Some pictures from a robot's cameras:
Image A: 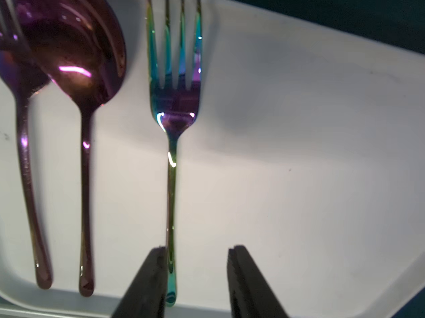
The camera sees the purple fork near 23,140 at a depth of 12 cm.
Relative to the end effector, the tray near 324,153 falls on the right.
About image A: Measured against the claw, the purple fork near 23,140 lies left.
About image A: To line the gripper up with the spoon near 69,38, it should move 5 cm left and 8 cm up.
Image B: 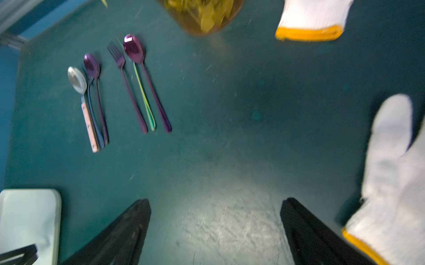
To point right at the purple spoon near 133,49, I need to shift 17 cm left and 9 cm up.
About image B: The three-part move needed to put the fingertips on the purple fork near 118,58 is 22 cm left, 7 cm up and 31 cm forward.
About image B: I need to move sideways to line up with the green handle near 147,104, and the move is 13 cm left.
